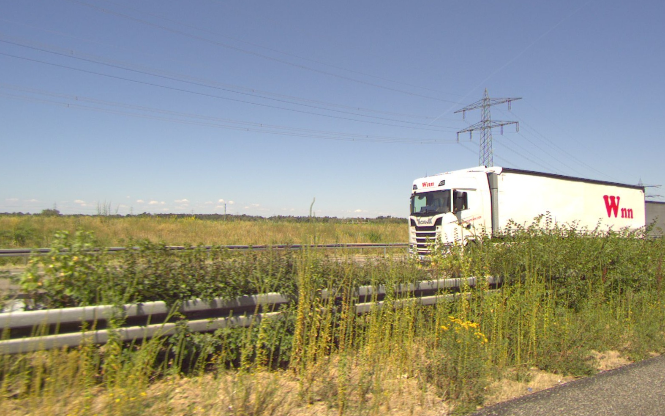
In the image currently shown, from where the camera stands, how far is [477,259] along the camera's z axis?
553cm

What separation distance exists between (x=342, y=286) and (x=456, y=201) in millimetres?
16162

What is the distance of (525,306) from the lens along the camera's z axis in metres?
4.62

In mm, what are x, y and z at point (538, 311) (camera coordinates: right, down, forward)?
(2470, 1196, 5034)

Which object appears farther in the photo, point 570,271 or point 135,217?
point 135,217

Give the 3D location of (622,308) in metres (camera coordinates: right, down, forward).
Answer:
(3.98, 1.33, 5.80)

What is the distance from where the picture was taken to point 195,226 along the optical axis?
84.5 feet

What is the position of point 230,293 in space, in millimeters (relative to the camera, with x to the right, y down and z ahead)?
(-955, 763, 3849)

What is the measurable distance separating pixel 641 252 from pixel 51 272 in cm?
891

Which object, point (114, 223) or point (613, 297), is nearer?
point (613, 297)

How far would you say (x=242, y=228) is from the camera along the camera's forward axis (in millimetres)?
27477

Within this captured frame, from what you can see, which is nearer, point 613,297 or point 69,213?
point 613,297

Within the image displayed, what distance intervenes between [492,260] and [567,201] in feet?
58.8

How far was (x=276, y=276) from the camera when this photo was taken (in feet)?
13.8

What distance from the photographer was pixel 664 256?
7.90 m

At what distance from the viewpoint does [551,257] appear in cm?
615

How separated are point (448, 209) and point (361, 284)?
14519 mm

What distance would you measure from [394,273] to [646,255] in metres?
5.69

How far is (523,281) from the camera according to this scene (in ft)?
16.8

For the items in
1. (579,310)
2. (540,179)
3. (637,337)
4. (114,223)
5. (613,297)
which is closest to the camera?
(637,337)

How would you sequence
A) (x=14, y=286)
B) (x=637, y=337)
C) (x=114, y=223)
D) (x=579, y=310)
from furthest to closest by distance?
(x=114, y=223) → (x=579, y=310) → (x=637, y=337) → (x=14, y=286)

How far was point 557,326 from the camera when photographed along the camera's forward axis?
182 inches

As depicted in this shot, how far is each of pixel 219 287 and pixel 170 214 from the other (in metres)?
24.9
